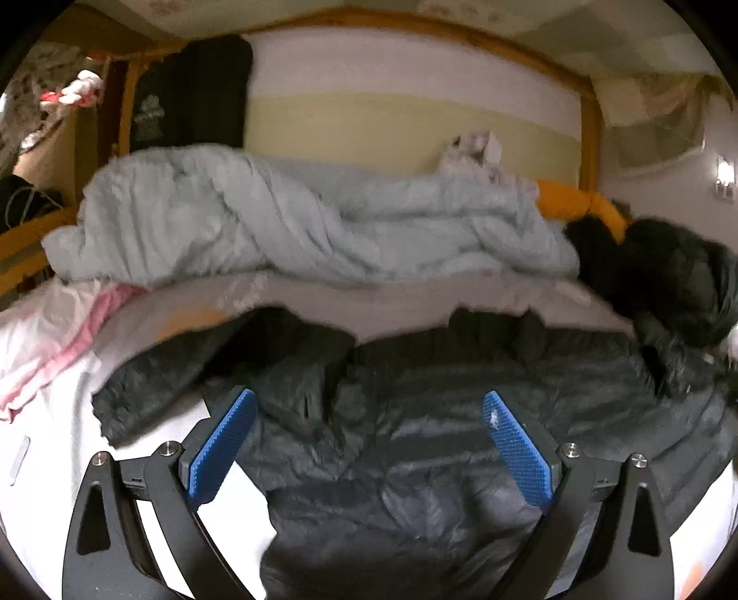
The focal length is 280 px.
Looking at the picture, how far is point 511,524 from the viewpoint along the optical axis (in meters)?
0.144

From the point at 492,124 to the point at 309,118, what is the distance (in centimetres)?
69.8

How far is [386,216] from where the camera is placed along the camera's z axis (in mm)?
645

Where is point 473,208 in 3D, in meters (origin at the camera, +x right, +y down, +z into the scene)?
(0.264, -0.249, 0.640)

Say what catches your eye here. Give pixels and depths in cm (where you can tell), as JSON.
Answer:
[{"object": "orange cloth", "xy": [577, 208], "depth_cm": 81.3}, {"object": "black coat", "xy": [669, 273]}, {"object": "bunched pale grey duvet", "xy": [300, 222], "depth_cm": 53.1}, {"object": "white sheet", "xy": [51, 443]}, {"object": "dark puffer jacket", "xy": [415, 439], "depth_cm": 23.1}]

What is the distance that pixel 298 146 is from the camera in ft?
2.820

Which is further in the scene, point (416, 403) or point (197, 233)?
point (197, 233)

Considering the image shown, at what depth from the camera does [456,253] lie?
67.2 cm

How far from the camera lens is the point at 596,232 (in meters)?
0.700

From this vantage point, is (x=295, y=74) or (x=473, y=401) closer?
(x=473, y=401)

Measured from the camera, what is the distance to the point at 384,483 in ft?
0.636

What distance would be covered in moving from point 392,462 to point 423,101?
1.088 metres

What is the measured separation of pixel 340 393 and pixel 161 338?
31.7 centimetres

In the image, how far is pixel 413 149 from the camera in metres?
0.898

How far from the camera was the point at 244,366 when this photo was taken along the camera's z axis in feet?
0.987

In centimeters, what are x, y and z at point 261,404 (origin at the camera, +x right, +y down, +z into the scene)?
(-9.9, 8.9, 24.4)

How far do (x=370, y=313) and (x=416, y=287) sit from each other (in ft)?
0.471

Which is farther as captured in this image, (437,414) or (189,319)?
(189,319)
